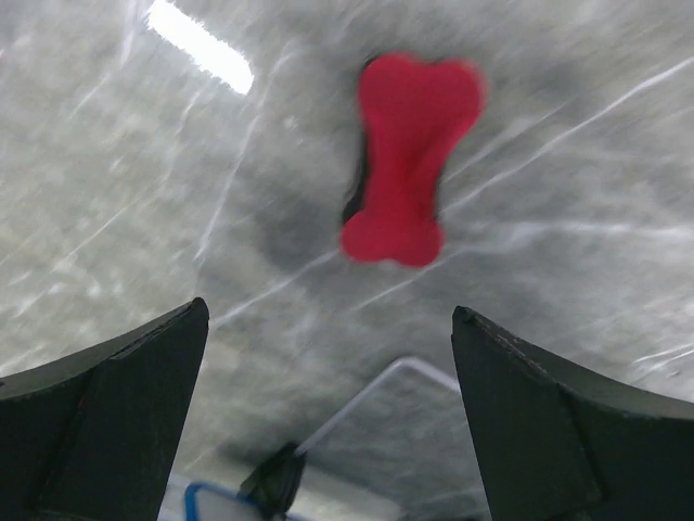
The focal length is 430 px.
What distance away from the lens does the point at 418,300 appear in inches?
7.58

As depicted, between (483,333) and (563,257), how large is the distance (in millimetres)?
79

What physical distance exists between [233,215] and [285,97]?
5.3cm

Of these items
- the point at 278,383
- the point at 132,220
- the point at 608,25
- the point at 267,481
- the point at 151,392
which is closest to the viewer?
the point at 151,392

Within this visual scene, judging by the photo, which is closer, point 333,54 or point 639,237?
point 333,54

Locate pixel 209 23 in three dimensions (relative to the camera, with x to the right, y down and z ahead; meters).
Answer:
(-0.043, -0.077, 0.135)

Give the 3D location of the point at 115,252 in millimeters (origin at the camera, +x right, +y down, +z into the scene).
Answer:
(-102, -5, 187)

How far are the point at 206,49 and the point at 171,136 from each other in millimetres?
35

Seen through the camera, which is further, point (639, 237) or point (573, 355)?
point (573, 355)

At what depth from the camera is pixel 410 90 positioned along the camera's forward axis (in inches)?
4.87

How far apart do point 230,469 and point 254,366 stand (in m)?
0.106

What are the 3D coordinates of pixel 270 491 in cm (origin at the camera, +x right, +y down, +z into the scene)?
(-4.5, 13.7, 25.3)

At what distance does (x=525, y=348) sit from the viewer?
0.105m

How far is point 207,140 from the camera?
0.514 feet

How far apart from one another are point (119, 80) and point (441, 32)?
110mm

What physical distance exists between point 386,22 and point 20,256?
0.613 ft

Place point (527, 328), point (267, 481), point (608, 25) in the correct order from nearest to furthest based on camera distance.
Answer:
point (608, 25)
point (527, 328)
point (267, 481)

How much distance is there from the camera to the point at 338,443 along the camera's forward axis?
25.8cm

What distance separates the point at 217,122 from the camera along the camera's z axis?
15.3cm

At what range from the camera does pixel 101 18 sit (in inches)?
5.35

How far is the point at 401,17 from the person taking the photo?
0.430 ft

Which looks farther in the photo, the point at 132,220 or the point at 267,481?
the point at 267,481

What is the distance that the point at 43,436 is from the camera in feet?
0.226
